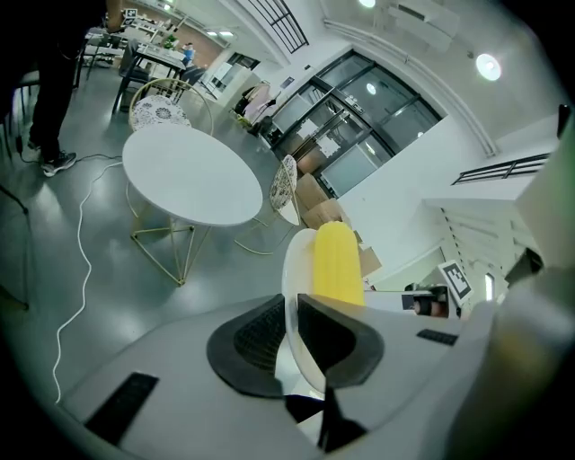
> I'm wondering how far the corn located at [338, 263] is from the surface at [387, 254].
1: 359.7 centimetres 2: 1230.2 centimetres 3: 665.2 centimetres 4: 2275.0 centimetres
1
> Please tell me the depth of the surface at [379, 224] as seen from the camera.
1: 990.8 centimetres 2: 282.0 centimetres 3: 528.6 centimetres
2
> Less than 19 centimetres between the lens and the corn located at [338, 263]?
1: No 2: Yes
2
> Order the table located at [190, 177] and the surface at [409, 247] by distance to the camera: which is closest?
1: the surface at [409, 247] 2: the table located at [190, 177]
2
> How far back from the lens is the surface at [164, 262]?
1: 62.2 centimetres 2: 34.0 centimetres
1
